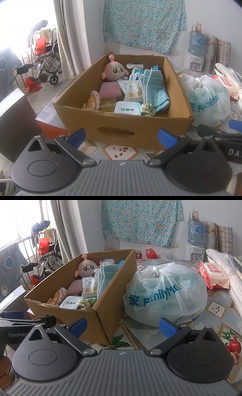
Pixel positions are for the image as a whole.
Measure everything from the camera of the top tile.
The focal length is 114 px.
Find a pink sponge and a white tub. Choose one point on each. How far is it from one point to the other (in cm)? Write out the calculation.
Pink sponge: at (110, 92), depth ≈ 39.5 cm
White tub: at (127, 108), depth ≈ 27.8 cm
Gap across the image ≈ 7.6 cm
Depth gap = 39.5 - 27.8 = 11.7 cm
Straight-line distance = √(gap across the image² + depth gap²) = √(7.6² + 11.7²) = 14.0 cm
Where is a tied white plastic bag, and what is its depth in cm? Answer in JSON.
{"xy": [209, 98], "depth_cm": 26.9}
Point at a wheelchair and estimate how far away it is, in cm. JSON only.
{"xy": [46, 66], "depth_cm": 140.7}
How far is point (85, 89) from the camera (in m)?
0.34
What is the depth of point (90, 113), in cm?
20.6
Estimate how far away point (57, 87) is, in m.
1.51
